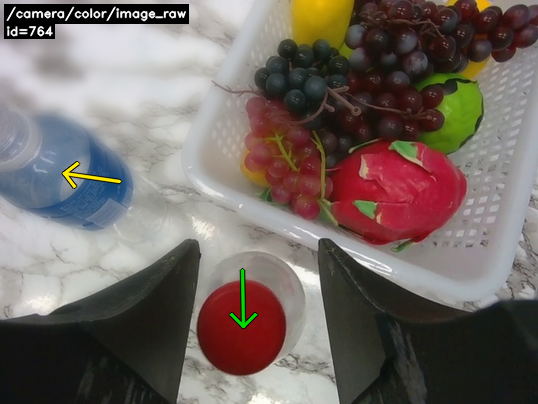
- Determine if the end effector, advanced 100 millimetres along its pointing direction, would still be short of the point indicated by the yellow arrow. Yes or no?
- no
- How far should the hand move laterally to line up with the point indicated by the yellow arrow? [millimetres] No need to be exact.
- left: 111 millimetres
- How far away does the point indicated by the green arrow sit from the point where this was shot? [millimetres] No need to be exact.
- roughly 109 millimetres
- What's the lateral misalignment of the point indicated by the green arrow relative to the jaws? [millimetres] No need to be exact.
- left: 3 millimetres
